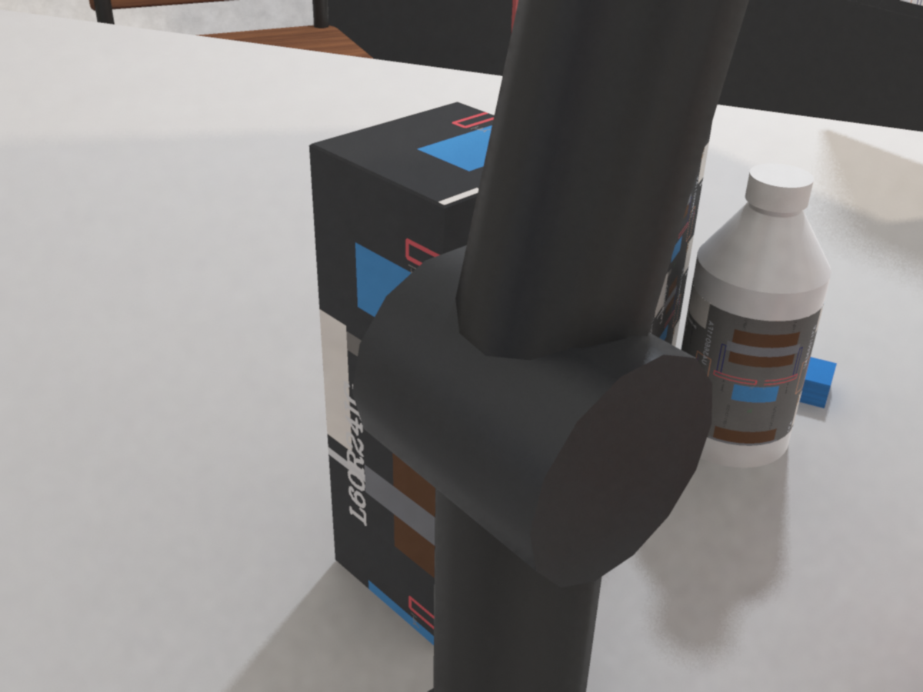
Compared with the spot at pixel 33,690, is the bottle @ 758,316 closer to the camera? No
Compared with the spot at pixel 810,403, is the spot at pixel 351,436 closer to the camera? Yes
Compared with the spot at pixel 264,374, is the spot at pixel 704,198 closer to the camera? No
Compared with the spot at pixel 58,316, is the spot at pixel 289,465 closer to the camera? Yes
